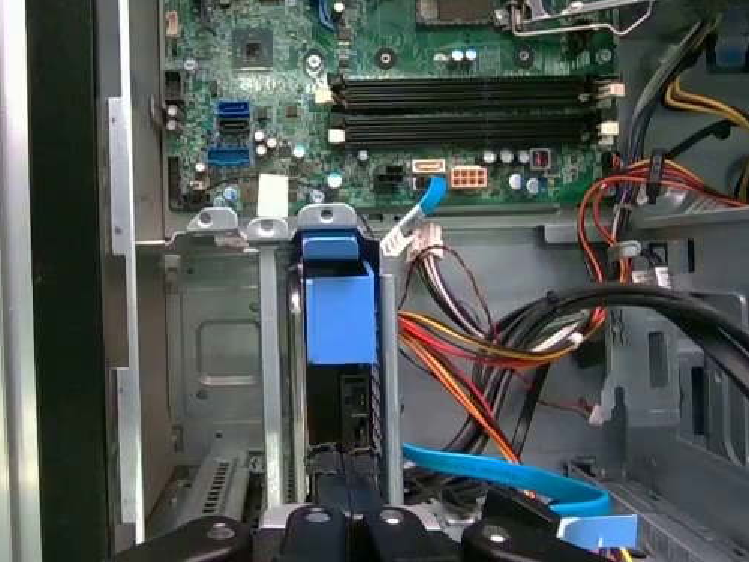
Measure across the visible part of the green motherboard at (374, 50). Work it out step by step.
True span ~ 24.0 cm
Edges: (165, 50), (613, 50)
Span in the image = 613 - 165 = 448 px
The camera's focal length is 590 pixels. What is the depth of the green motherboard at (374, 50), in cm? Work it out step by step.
Depth = focal length * true span / span in the image = 590 * 24.0 / 448 = 31.6 cm
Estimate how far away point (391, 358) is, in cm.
18.7
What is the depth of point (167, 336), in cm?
32.8
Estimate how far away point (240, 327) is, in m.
0.331
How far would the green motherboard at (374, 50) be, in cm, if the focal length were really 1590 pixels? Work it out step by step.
Depth = focal length * true span / span in the image = 1590 * 24.0 / 448 = 85.2 cm
